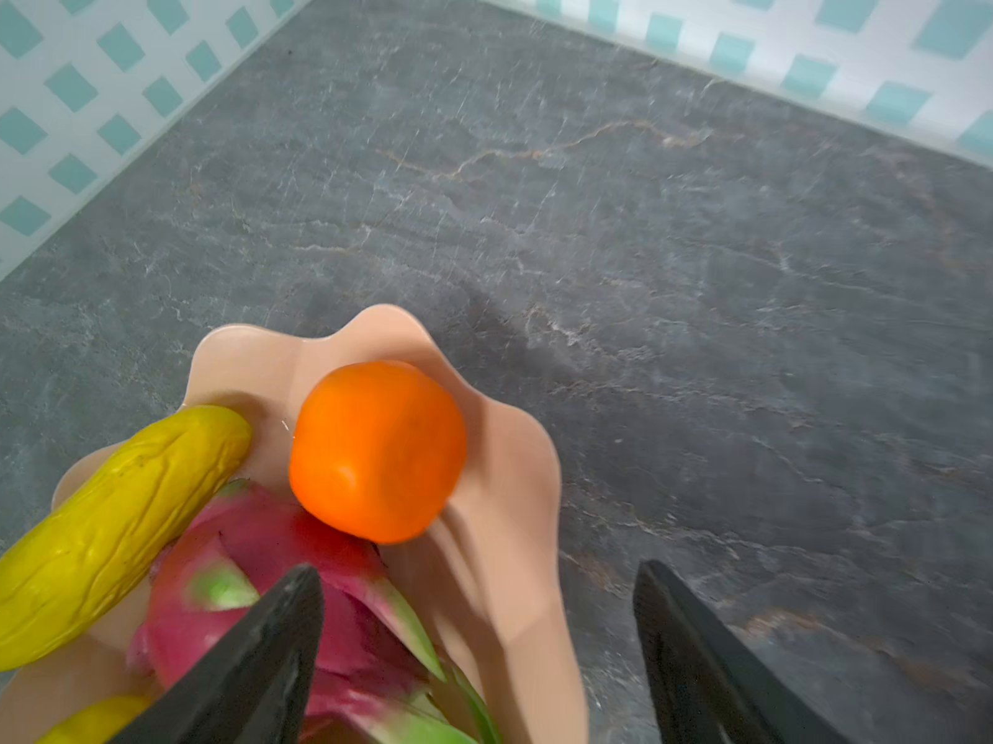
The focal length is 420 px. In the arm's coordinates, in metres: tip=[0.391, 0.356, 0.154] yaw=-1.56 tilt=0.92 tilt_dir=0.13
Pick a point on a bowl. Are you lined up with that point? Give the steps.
Bowl: at (473, 575)
Going straight down, the gripper lands at: (508, 580)
Gap right in the picture ≈ -0.019 m
Gap up in the picture ≈ 0.002 m
Picture right, in the arm's axes = (cos(yaw), sin(yaw)) = (cos(-1.56), sin(-1.56)) = (0.011, -1.000)
Picture up, in the arm's axes = (-sin(yaw), cos(yaw)) = (1.000, 0.011)
Move = gap right * picture right + gap up * picture up = -0.019 * (0.011, -1.000) + 0.002 * (1.000, 0.011) = (0.002, 0.019) m
Target = tip + move = (0.391, 0.356) + (0.002, 0.019) = (0.393, 0.375) m
Distance to move = sqrt(0.002^2 + 0.019^2) = 0.019 m
Lined up (within 0.02 m)? 0.019 < 0.02, so yes
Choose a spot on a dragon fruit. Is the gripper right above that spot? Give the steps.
Dragon fruit: at (254, 533)
Going straight down, the gripper lands at: (508, 580)
Gap right in the picture ≈ -0.099 m
Gap up in the picture ≈ 0.017 m
Picture right, in the arm's axes = (cos(yaw), sin(yaw)) = (cos(-1.56), sin(-1.56)) = (0.011, -1.000)
Picture up, in the arm's axes = (-sin(yaw), cos(yaw)) = (1.000, 0.011)
Move = gap right * picture right + gap up * picture up = -0.099 * (0.011, -1.000) + 0.017 * (1.000, 0.011) = (0.016, 0.099) m
Target = tip + move = (0.391, 0.356) + (0.016, 0.099) = (0.407, 0.455) m
Distance to move = sqrt(0.016^2 + 0.099^2) = 0.100 m
Lined up (within 0.02 m)? 0.100 >= 0.02, so no
